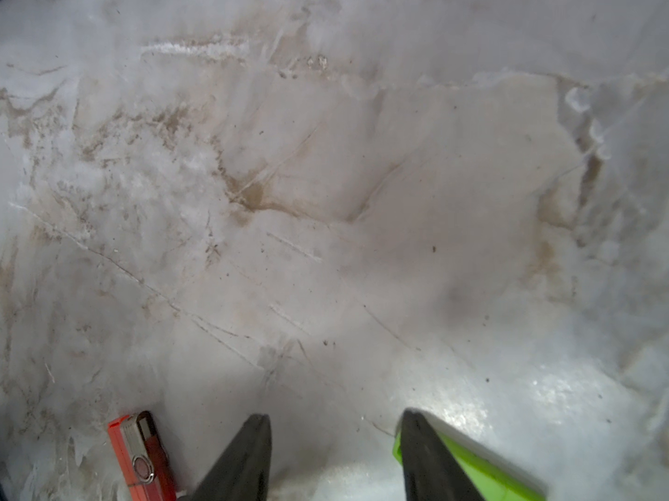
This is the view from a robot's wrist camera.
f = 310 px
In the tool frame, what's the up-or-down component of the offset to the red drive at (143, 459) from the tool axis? Down by 9.9cm
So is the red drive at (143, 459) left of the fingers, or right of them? Left
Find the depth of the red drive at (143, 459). 18.7cm
